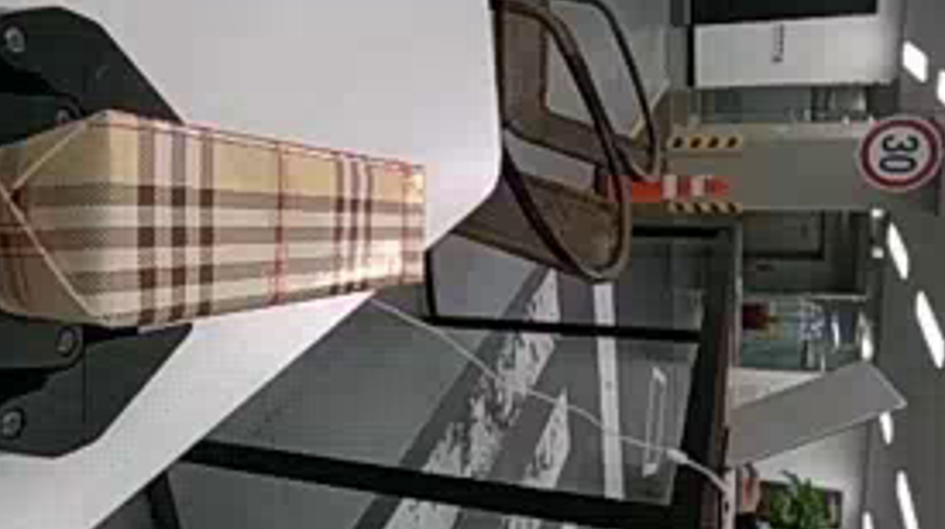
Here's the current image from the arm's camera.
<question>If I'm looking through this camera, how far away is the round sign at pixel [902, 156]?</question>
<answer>434.3 centimetres</answer>
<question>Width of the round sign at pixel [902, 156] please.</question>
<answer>45.5 centimetres</answer>
